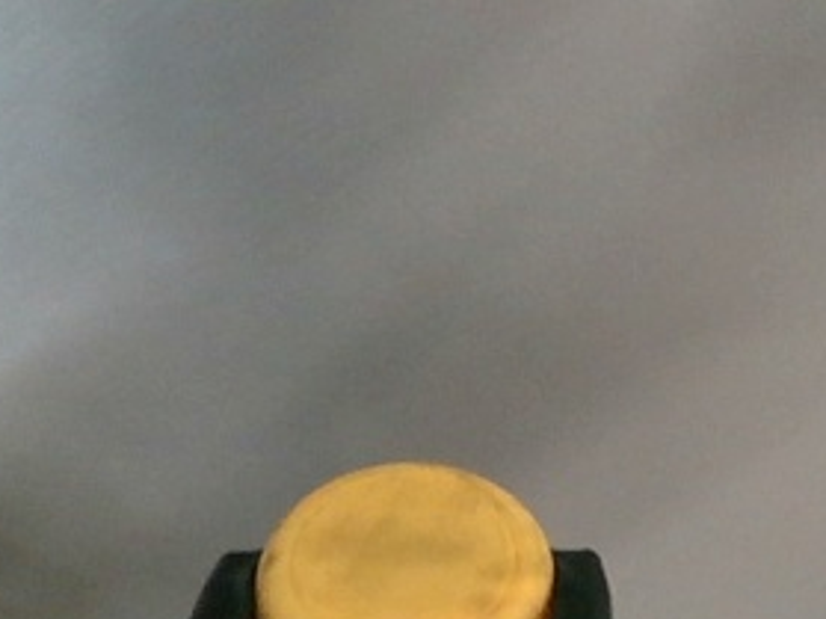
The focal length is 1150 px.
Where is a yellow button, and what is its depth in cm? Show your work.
Pixel: (407, 579)
Edges: (259, 587), (552, 587)
Size in the image = 552 - 259 = 293 px
Physical size ≈ 3.7 cm
Depth = focal length * physical size / size in the image = 1150 * 3.7 / 293 = 14.5 cm
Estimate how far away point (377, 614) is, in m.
0.141
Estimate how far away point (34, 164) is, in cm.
28.2
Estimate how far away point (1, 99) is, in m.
0.272
